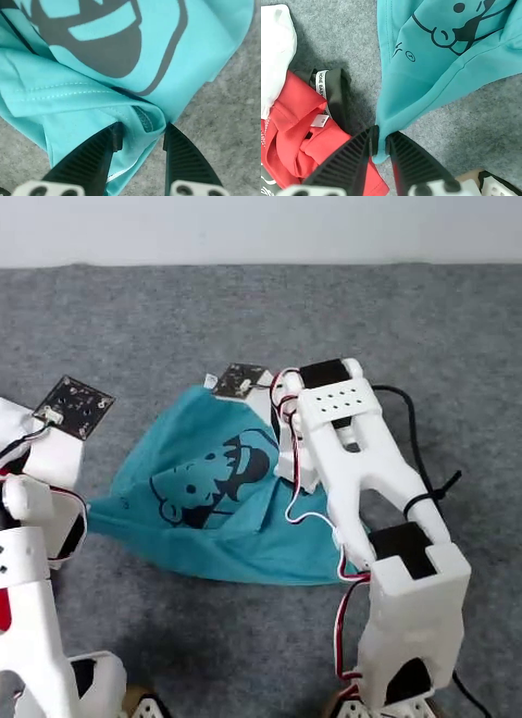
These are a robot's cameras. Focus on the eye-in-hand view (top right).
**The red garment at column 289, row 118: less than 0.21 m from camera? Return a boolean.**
true

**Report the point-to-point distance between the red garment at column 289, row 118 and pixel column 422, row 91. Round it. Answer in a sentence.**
Between the red garment at column 289, row 118 and pixel column 422, row 91, the distance is 0.11 m.

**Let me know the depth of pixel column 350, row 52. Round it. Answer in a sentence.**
The camera is separated from pixel column 350, row 52 by 0.20 m.

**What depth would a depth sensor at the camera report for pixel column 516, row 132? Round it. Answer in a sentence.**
In this image, the depth of pixel column 516, row 132 is roughly 0.20 m.

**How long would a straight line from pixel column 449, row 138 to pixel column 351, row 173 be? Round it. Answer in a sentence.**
From pixel column 449, row 138 to pixel column 351, row 173 it is 0.14 m.

